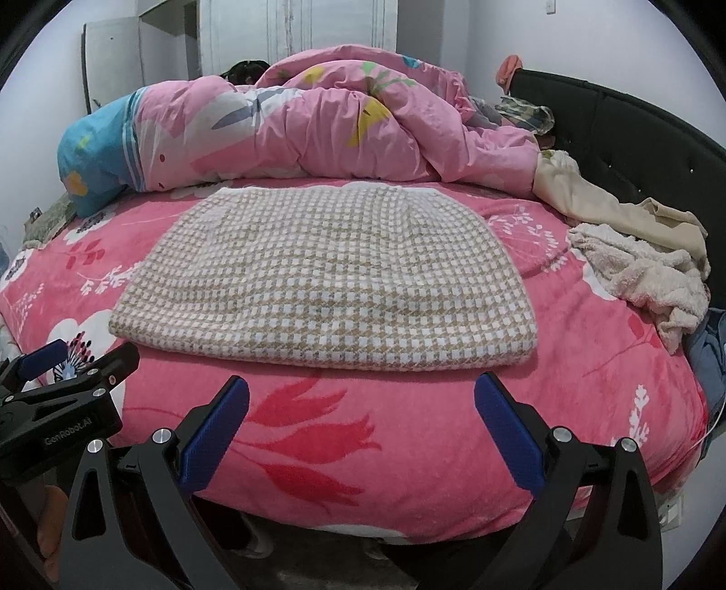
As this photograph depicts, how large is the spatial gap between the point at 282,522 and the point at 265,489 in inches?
1.63

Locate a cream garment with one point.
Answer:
(617, 209)

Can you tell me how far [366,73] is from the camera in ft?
1.500

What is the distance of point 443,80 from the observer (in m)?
0.575

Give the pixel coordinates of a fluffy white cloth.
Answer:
(649, 277)

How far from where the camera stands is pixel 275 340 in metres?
0.237

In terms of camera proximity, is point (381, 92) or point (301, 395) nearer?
point (301, 395)

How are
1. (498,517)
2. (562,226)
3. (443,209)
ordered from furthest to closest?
(562,226) > (443,209) > (498,517)

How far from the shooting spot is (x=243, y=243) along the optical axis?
312mm

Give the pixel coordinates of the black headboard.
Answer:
(635, 135)

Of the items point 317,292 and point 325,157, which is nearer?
point 317,292

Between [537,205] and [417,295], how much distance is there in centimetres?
46.8

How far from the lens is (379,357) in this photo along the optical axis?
0.236 metres

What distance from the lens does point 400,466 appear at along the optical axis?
0.621ft

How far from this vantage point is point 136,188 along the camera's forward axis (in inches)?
21.92

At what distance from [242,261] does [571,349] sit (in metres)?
0.391

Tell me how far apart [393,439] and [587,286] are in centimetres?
38.2

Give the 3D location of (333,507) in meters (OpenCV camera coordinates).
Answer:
(-0.020, 0.158, 0.173)

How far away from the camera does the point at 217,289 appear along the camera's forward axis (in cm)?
27.8

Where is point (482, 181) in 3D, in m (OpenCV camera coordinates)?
(0.259, -0.256, 0.517)
